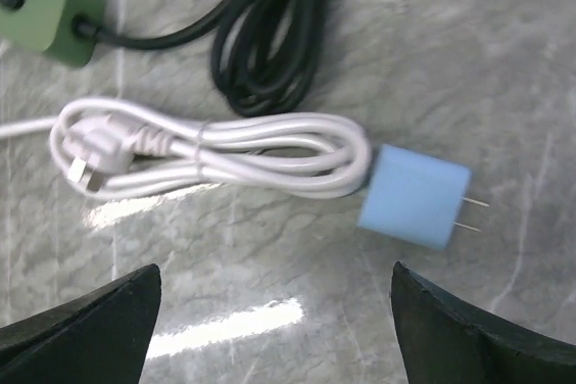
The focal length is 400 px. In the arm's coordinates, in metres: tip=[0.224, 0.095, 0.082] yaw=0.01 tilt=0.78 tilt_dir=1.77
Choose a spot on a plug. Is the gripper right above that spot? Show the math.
Plug: pixel (417, 191)
Where the gripper would land: (305, 245)
Error right in the image: about 0.056 m
Error up in the image: about 0.031 m
Image right, in the arm's axes = (cos(yaw), sin(yaw)) = (cos(0.01), sin(0.01)) = (1.000, 0.010)
Image up, in the arm's axes = (-sin(yaw), cos(yaw)) = (-0.010, 1.000)
Move = error right * image right + error up * image up = 0.056 * (1.000, 0.010) + 0.031 * (-0.010, 1.000) = (0.056, 0.032) m
Goal = tip + move = (0.224, 0.095) + (0.056, 0.032) = (0.280, 0.127) m
Length of the move = sqrt(0.056^2 + 0.032^2) = 0.064 m
Lined up (within 0.02 m)? 0.064 >= 0.02, so no
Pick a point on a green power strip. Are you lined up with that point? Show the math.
Green power strip: pixel (33, 15)
Where the gripper would land: (305, 245)
Error right in the image: about -0.138 m
Error up in the image: about 0.122 m
Image right, in the arm's axes = (cos(yaw), sin(yaw)) = (cos(0.01), sin(0.01)) = (1.000, 0.010)
Image up, in the arm's axes = (-sin(yaw), cos(yaw)) = (-0.010, 1.000)
Move = error right * image right + error up * image up = -0.138 * (1.000, 0.010) + 0.122 * (-0.010, 1.000) = (-0.139, 0.121) m
Goal = tip + move = (0.224, 0.095) + (-0.139, 0.121) = (0.085, 0.216) m
Length of the move = sqrt((-0.139)^2 + 0.121^2) = 0.184 m
Lined up (within 0.02 m)? 0.184 >= 0.02, so no
